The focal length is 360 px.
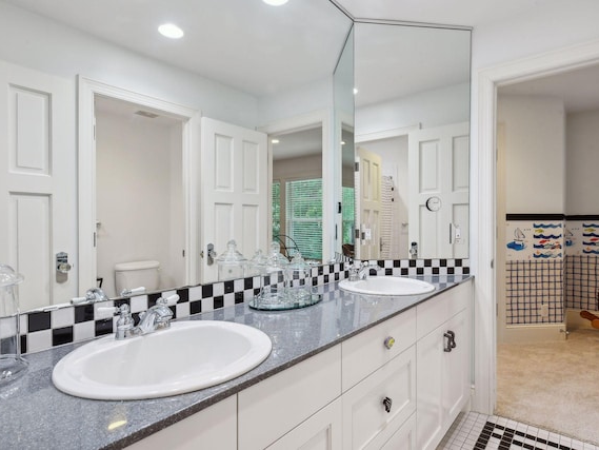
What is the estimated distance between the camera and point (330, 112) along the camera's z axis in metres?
2.02

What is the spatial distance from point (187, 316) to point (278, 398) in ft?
1.76

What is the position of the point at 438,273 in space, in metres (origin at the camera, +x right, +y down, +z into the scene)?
(0.86, 0.30, 2.22)

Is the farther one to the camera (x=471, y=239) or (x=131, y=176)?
(x=471, y=239)

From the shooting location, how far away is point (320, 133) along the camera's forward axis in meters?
1.97

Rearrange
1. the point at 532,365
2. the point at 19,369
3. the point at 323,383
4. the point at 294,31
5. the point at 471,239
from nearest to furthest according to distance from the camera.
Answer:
the point at 19,369 → the point at 323,383 → the point at 294,31 → the point at 471,239 → the point at 532,365

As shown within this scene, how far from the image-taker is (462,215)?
7.26 feet

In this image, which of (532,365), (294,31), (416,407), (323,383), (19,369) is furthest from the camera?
(532,365)

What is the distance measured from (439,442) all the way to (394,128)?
1.73 m

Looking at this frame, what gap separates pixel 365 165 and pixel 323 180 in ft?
1.32

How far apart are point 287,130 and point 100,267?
1.05 metres

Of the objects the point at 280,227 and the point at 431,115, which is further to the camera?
the point at 431,115

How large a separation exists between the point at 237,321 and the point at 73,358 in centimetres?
48

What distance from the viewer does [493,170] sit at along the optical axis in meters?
2.11

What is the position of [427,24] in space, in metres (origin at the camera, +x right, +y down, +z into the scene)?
(0.78, -1.21, 2.17)

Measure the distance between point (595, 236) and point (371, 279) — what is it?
3.24 m

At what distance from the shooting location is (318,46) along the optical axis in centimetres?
196

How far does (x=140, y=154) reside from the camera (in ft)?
3.90

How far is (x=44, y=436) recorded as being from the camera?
59 centimetres

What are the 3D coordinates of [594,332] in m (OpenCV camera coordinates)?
(2.93, 1.07, 3.52)

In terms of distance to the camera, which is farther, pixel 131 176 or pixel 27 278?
pixel 131 176

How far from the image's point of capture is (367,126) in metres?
2.23

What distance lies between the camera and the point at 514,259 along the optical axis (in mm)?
3342
